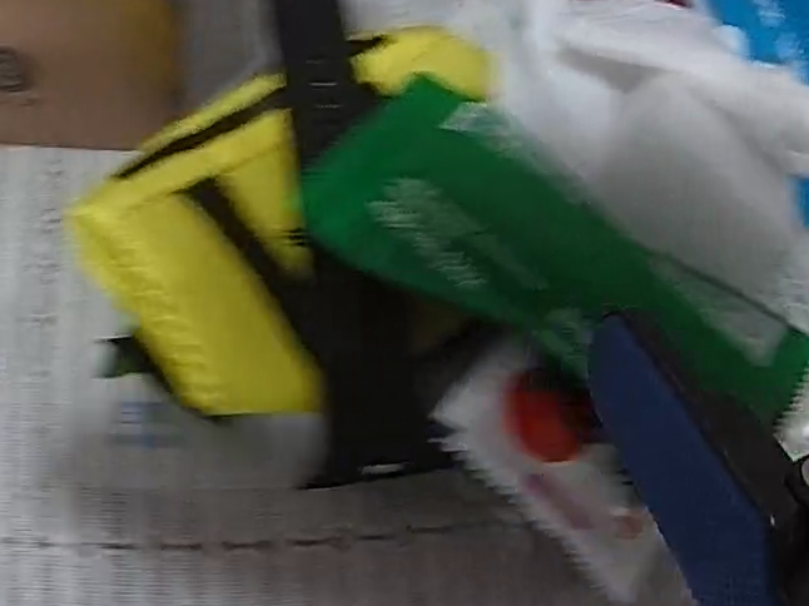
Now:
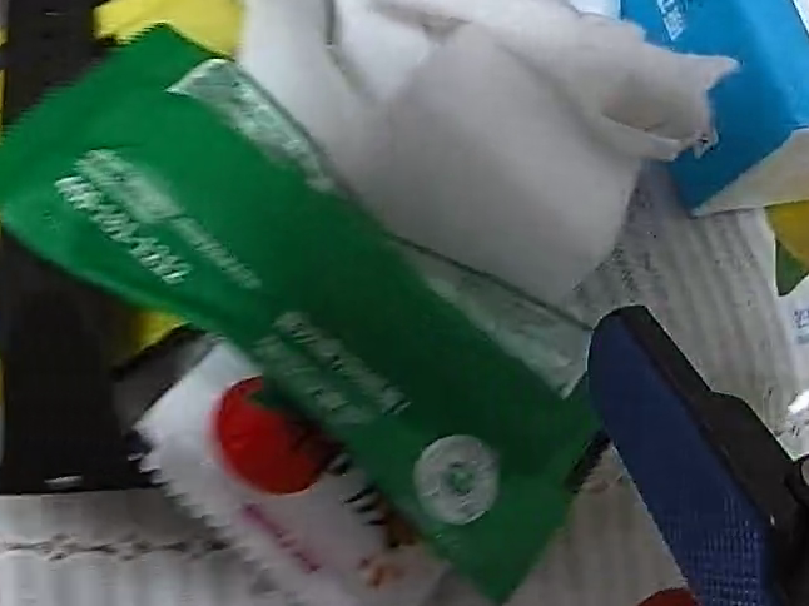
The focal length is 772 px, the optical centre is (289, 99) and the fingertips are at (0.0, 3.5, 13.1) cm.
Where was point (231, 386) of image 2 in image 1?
[518, 373]
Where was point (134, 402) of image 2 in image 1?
[431, 394]
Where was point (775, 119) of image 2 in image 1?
out of view
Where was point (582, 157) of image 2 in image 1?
[760, 178]
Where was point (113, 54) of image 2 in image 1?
[388, 98]
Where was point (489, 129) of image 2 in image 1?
[697, 157]
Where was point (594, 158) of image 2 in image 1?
[768, 179]
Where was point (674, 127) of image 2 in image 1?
out of view
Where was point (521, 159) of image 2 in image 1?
[721, 180]
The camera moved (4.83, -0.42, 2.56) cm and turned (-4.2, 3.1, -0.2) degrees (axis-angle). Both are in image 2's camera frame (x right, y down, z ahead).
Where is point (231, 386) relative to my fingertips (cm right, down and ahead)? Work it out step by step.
Same point in image 1: (518, 373)
Lens distortion: too large to triangulate
Depth by eye ≈ 12.7 cm
Right of the camera ≈ -1.0 cm
Down from the camera ≈ 5.0 cm
From the fingertips = (right, down, depth) - fingertips = (-1.0, 5.0, 12.7) - (0.0, 3.5, 13.1) = (-1.0, 1.5, -0.4) cm
Would the fingertips close on that exact spot? maybe
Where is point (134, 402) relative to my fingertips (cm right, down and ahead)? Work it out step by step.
Same point in image 1: (431, 394)
Lens distortion: too large to triangulate
Depth by eye ≈ 14.3 cm
Right of the camera ≈ -3.1 cm
Down from the camera ≈ 6.0 cm
From the fingertips = (right, down, depth) - fingertips = (-3.1, 6.0, 14.3) - (0.0, 3.5, 13.1) = (-3.1, 2.5, 1.2) cm
Would the fingertips close on that exact spot? no
